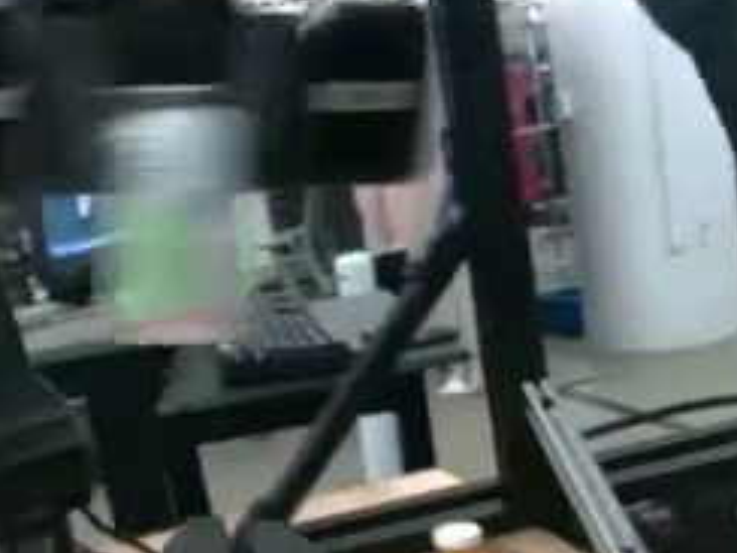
Q: Tell me how far into the scene pixel column 179, row 491 sits, measured from the camera.
A: 1095 millimetres
Q: is pixel column 182, row 418 more distant from the lens than pixel column 587, row 122
Return a boolean.
A: false
Q: quick q: pixel column 581, row 155 under 3000 millimetres from the cam? Return a boolean.
A: false
Q: Which of pixel column 58, row 342 and pixel column 86, row 95 is at the greater distance from the camera?
A: pixel column 58, row 342
